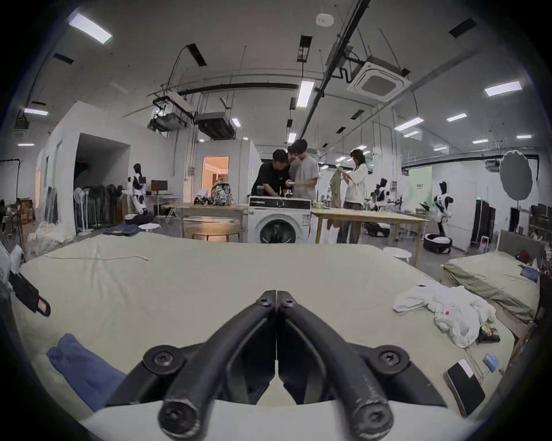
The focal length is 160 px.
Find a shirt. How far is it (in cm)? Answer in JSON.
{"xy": [307, 170], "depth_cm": 204.5}
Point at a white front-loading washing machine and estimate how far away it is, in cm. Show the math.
Location: (274, 219)
Edge pixels: (247, 219), (310, 221)
Apparent span = sqrt((310 - 247)^2 + (221 - 219)^2) = 63 px
Physical span ≈ 58.3 cm
Depth = focal length * physical span / apparent span = 160 * 58.3 / 63 = 148.1 cm
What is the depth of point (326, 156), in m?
8.427
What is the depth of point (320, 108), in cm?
617.4
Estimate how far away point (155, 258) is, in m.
0.611
